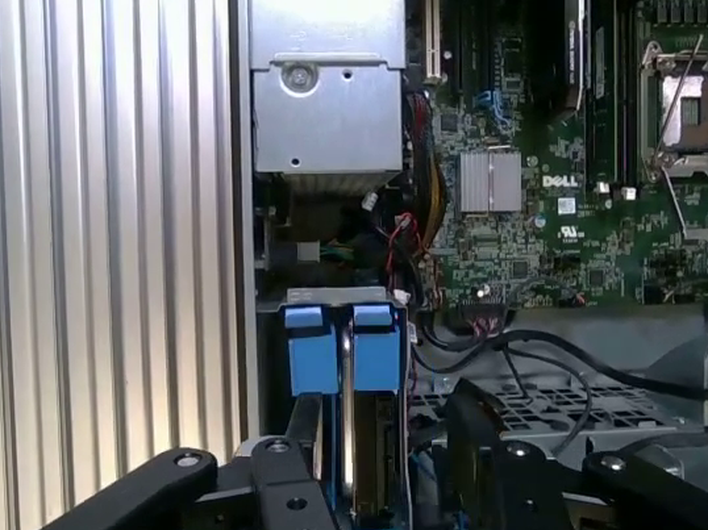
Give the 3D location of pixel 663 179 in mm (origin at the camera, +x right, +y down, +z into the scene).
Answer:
(227, -63, 380)

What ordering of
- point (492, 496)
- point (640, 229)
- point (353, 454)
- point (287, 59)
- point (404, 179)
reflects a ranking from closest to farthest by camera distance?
point (492, 496) < point (287, 59) < point (353, 454) < point (404, 179) < point (640, 229)

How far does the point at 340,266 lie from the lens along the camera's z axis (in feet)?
1.008

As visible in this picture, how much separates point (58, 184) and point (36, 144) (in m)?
0.033

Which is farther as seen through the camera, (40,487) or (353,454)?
(40,487)

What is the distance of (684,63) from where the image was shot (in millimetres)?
381

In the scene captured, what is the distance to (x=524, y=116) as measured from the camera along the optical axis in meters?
0.375

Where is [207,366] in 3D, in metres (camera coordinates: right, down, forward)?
(-0.110, 0.076, 0.389)

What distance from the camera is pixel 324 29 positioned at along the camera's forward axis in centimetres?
21.6

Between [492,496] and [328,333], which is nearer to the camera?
[492,496]

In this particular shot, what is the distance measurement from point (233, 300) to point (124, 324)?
3.23 inches

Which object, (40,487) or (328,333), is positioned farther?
(40,487)

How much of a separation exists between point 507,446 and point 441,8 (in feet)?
1.085

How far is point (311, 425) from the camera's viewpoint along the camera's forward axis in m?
0.131

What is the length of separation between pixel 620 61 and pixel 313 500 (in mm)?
391

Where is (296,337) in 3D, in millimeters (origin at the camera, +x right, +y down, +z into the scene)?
(-26, 32, 232)

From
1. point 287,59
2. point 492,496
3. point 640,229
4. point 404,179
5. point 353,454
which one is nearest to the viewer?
point 492,496

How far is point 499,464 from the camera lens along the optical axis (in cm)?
10.6

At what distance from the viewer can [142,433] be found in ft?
1.268

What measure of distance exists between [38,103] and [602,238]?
0.424 m

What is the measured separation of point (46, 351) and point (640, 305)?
1.474 ft

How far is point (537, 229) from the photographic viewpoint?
38.0 centimetres

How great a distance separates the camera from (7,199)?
0.370 metres
